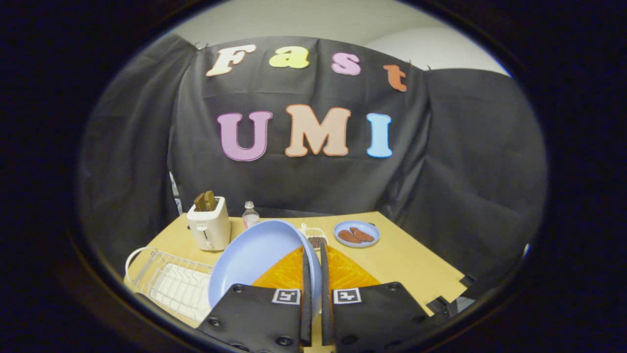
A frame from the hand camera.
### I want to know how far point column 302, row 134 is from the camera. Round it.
0.82 metres.

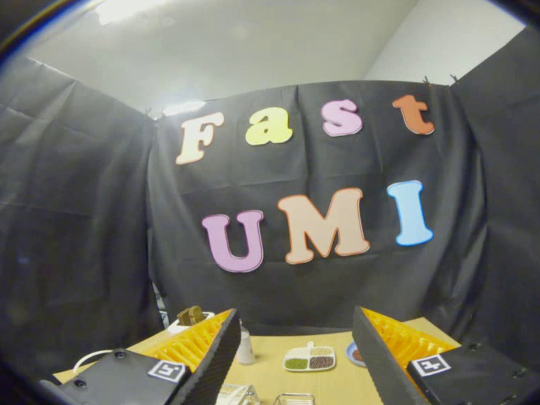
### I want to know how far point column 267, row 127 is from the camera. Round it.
1.15 metres.

